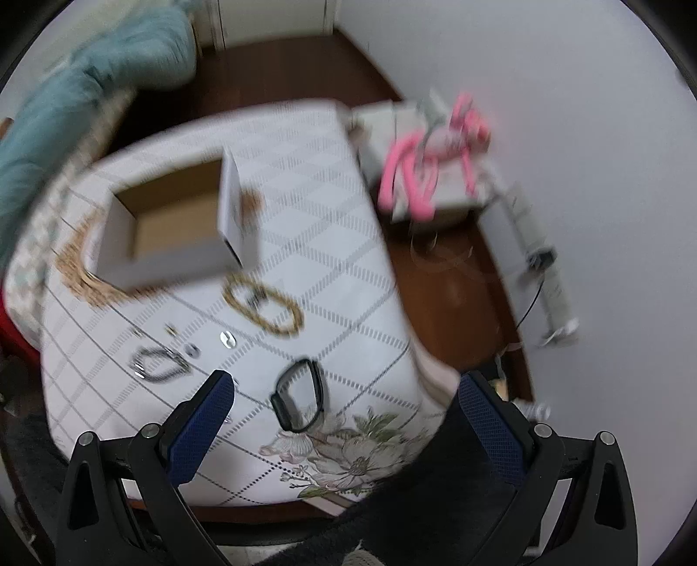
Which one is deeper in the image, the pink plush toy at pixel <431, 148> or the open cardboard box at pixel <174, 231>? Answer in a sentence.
The more distant is the pink plush toy.
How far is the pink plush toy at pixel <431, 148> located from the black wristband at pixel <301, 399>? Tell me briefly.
Looks like 71.1 cm.
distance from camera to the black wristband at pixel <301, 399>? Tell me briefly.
25.6 cm, roughly.
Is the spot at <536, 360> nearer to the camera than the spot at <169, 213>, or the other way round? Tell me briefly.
Closer: the spot at <169, 213>
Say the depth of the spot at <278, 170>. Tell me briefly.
33.2 cm from the camera.
